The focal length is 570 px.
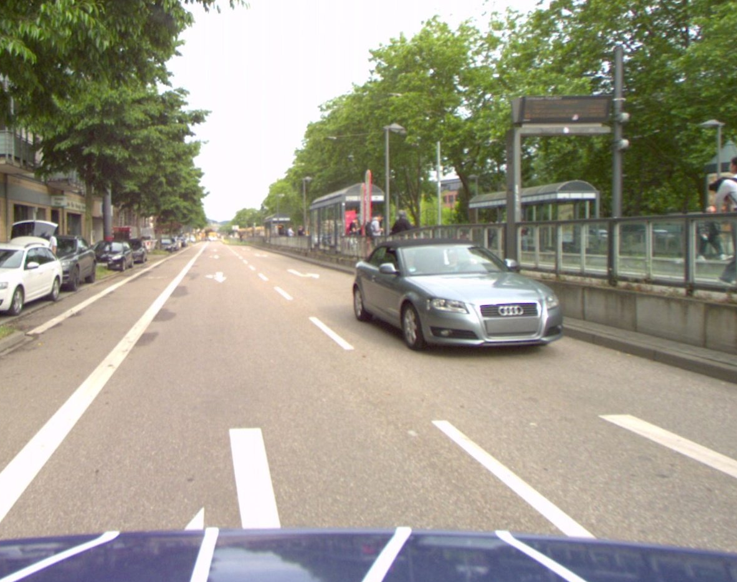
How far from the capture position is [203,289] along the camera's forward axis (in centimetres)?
1693

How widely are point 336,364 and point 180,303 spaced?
7355 millimetres

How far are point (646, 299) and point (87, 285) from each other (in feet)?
52.1

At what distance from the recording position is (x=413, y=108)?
138 ft

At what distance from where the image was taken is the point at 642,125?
43.1m

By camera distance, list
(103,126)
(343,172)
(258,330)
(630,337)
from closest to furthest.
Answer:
(630,337)
(258,330)
(103,126)
(343,172)

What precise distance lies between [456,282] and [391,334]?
113cm

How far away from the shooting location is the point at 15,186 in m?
21.7

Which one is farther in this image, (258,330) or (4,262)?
(4,262)

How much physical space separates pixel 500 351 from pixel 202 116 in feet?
58.9

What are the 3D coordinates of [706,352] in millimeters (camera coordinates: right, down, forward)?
(3380, 605, 7362)

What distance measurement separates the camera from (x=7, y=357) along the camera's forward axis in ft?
24.1

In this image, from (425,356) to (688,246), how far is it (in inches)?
123

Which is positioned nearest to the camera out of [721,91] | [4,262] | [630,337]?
[630,337]

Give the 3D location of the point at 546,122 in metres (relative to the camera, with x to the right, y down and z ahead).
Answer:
(2.93, -3.03, 11.12)

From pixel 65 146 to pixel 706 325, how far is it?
19.0m

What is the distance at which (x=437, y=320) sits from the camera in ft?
24.7

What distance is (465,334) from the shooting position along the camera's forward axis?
7392mm

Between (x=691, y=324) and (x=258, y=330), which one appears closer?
(x=691, y=324)

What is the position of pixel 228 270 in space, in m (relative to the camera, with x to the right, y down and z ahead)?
(-6.57, -0.92, 25.49)

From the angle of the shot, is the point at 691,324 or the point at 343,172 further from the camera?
the point at 343,172

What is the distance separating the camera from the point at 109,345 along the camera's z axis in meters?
8.31

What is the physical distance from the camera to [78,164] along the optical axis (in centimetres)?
2034
